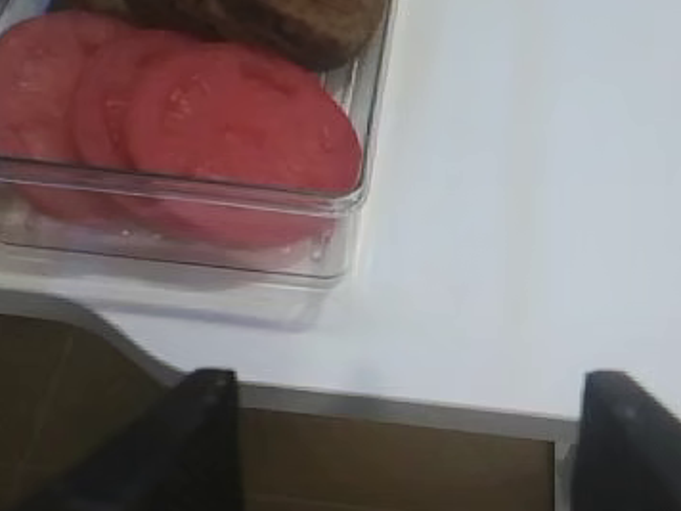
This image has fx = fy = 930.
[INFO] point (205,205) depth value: 0.29 m
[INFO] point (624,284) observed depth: 0.31 m
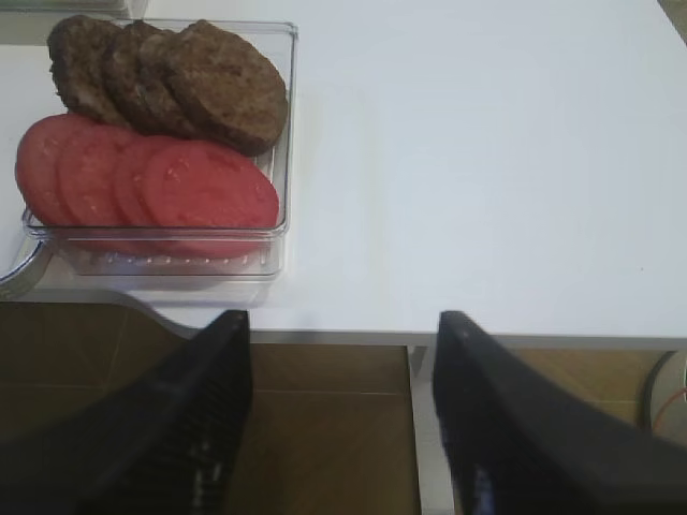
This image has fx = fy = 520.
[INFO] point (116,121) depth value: 0.32 m
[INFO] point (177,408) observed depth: 0.08 m
